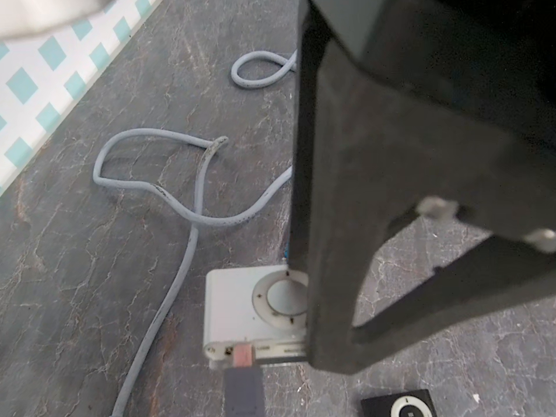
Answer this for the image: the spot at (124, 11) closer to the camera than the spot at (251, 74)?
nope

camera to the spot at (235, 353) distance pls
Roughly 10.2 cm from the viewpoint.

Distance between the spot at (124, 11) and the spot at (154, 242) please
It comes to 41.5 cm.

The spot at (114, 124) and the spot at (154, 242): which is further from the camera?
The more distant is the spot at (114, 124).

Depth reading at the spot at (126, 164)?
About 41.1 cm.

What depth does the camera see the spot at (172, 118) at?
It's roughly 44.4 cm from the lens.

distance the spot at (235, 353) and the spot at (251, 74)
approx 40.1 cm

